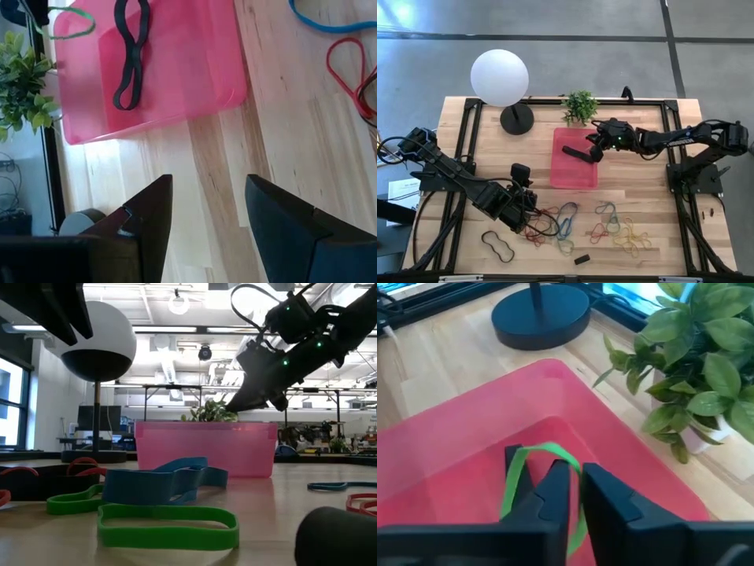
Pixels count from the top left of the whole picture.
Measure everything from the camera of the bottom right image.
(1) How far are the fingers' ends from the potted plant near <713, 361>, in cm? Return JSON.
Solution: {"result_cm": 9.7}
